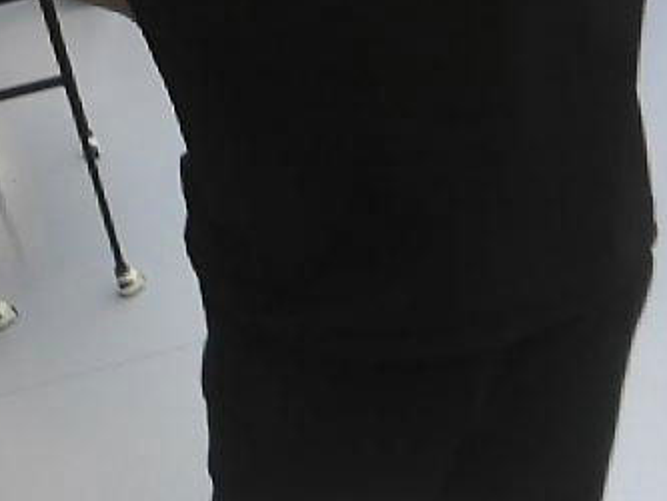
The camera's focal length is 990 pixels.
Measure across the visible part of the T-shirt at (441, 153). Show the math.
Actual size ≈ 29.1 cm
Endpoints: (187, 153), (645, 153)
Apparent size = 645 - 187 = 458 px
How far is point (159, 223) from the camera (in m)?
2.656
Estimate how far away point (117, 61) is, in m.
3.646
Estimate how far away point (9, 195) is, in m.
2.969
